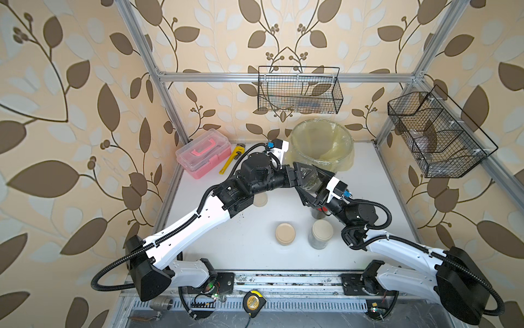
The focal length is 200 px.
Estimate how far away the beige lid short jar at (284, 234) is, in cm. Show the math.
Actual span: about 8.2 cm
Edge pixels: (274, 234), (295, 234)
Span in pixels = 295 - 274 = 21 px
Depth = focal length * actual span / span in pixels = 200 * 8.2 / 21 = 78.1 cm
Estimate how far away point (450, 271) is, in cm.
41.9
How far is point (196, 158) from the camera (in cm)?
100.7
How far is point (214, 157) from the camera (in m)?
1.056
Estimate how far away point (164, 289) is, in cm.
45.0
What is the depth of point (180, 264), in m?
0.544
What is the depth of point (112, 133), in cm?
69.6
